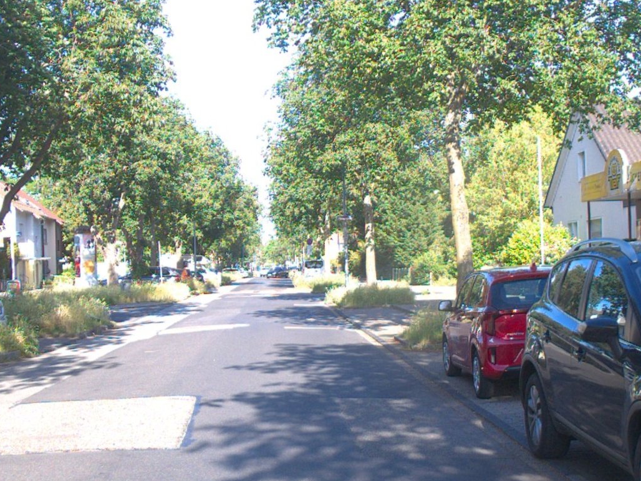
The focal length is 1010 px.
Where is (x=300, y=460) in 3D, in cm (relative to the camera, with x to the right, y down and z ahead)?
(-15, 166, 794)

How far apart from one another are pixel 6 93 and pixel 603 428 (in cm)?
1846

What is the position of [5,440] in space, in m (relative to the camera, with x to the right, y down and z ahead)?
(-2.91, 1.76, 9.18)

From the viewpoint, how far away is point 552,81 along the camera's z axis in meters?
18.4

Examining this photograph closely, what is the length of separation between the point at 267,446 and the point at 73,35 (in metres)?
19.4

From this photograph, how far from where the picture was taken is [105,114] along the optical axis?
26455mm

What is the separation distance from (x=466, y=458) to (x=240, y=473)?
1900mm

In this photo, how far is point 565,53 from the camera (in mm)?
18945

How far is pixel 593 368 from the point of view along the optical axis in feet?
22.3

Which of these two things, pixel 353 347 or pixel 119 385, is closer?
pixel 119 385

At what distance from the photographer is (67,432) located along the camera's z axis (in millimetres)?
9640

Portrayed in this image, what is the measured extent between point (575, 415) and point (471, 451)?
1.41 metres

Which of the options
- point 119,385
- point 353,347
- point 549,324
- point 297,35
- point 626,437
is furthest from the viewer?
point 353,347

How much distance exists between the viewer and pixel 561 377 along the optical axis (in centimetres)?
778

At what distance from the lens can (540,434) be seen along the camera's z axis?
8353 mm

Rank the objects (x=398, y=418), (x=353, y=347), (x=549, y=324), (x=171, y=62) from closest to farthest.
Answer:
1. (x=549, y=324)
2. (x=398, y=418)
3. (x=353, y=347)
4. (x=171, y=62)

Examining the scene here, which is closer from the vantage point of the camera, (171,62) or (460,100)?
(460,100)

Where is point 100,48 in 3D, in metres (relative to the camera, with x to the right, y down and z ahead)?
(-5.47, -4.53, 24.95)

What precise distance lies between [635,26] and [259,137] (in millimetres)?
21171

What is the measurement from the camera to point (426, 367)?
15.6 metres

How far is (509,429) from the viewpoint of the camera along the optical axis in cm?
965

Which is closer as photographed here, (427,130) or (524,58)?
(524,58)

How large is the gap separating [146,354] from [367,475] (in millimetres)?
11354
